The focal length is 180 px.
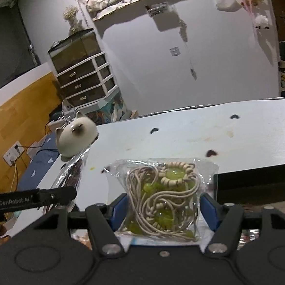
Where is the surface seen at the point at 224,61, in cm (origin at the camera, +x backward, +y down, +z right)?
(-99.5, -53.3, 51.1)

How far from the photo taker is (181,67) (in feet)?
3.683

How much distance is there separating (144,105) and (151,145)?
0.894 meters

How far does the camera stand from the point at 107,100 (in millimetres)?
1191

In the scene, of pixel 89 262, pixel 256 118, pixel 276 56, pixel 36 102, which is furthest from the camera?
pixel 36 102

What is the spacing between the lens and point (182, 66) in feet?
3.666

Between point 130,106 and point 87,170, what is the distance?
3.108ft

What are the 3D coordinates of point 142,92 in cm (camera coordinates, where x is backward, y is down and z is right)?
(-132.2, -37.5, -0.4)

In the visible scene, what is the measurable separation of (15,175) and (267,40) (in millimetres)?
1858

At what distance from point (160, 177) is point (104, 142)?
552 mm

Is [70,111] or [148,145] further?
[70,111]

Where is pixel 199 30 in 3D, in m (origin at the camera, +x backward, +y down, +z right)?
(-0.926, -0.706, 0.330)

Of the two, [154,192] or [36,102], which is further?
[36,102]

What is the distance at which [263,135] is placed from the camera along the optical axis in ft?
1.273

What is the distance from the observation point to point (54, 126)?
1.285 meters

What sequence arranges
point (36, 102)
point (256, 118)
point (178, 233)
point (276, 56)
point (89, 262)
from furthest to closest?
point (36, 102) > point (276, 56) > point (256, 118) > point (178, 233) > point (89, 262)

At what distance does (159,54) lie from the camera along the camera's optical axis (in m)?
1.111

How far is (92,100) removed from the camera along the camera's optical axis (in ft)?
3.912

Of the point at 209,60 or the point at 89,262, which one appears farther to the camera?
the point at 209,60

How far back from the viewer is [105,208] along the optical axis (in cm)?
9.5

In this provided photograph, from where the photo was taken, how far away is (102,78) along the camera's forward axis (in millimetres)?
1151

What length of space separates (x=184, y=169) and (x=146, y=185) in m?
0.031

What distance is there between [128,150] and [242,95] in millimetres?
960
